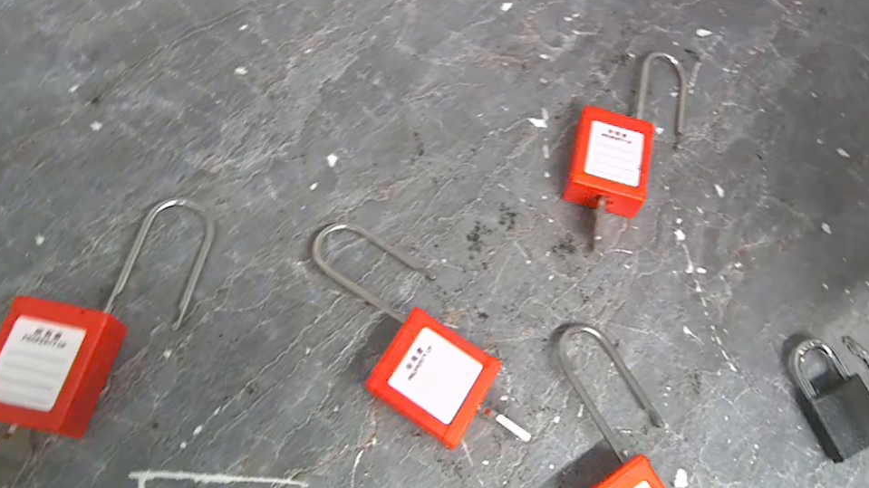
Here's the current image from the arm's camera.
Input: Which arrow key, left or right, moves a cursor on this image from the black padlock at [848, 419] toward the red padlock at [613, 152]?
Output: left
Input: Sweeping the gripper from the image's left edge toward its right edge, which object does it meet first, the red padlock at [613, 152] or the black padlock at [848, 419]?
Output: the red padlock
